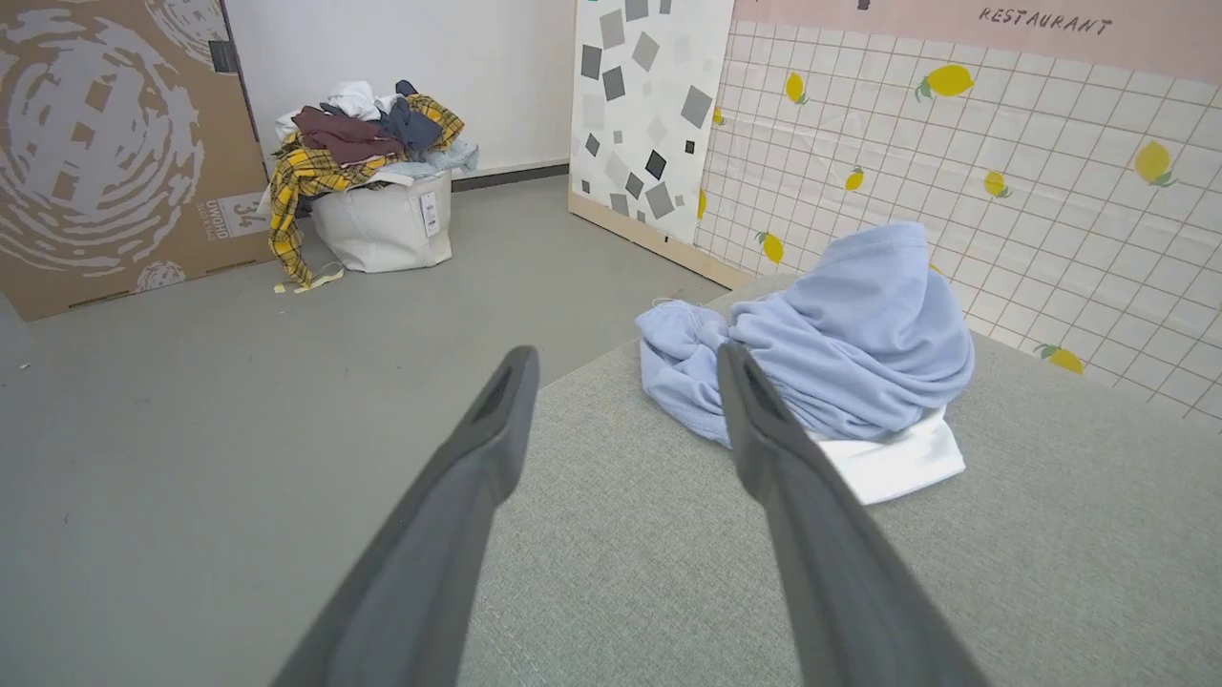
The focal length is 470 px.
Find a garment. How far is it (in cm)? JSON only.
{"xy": [839, 334], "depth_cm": 31.9}
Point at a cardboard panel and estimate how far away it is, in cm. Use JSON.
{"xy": [115, 144], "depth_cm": 95.2}
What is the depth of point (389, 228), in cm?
119.4
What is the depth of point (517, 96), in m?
1.792
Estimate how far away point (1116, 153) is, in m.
0.659
